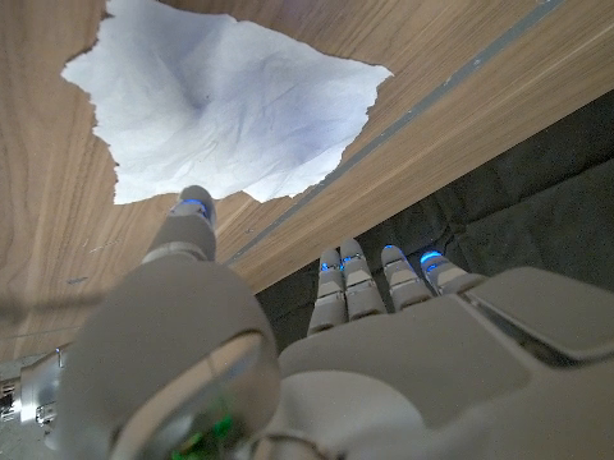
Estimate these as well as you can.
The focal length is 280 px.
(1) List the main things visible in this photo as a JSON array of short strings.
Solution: ["crumpled white sheet with torn edges", "wood-grain surface", "grey robot hand", "dark fabric"]
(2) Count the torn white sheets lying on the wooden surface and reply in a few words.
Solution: One white sheet
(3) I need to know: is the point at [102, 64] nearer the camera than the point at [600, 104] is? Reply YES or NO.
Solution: YES
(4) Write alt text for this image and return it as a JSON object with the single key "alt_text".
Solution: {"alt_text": "A grey robot hand with blue lights on its fingers reaches toward a torn white sheet on a wood-grain surface."}
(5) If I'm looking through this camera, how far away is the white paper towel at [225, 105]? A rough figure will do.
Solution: It's about 8 in away.
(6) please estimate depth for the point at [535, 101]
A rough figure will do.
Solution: About 14 in.
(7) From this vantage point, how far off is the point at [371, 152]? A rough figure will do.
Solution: Approximately 13 in.
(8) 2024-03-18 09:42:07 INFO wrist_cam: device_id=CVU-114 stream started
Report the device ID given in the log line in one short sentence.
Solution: The device ID is CVU-114.
